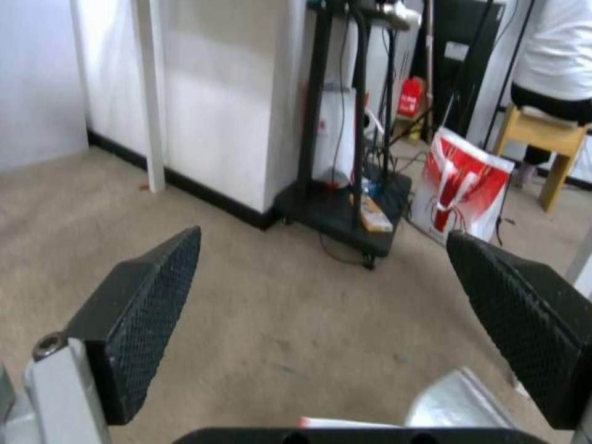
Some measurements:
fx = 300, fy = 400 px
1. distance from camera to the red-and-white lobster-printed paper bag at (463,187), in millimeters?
Maybe 1095mm.
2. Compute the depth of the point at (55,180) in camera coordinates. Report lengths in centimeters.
Roughly 106cm from the viewpoint.
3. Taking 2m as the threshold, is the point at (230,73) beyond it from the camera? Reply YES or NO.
NO
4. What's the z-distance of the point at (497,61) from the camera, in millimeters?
It's roughly 2262mm from the lens.
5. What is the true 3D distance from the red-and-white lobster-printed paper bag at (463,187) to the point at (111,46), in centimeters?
139cm or so.
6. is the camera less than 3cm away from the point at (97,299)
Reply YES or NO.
NO
